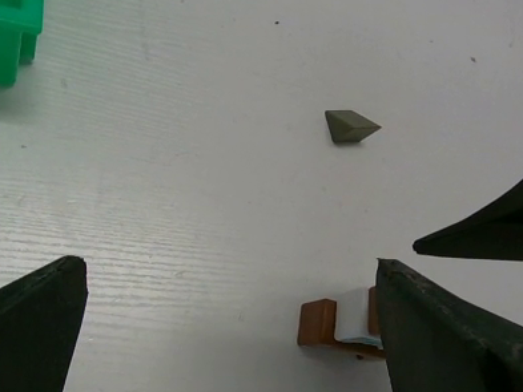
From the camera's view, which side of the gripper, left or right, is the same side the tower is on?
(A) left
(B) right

B

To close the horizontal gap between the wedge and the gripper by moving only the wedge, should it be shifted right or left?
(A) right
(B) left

B

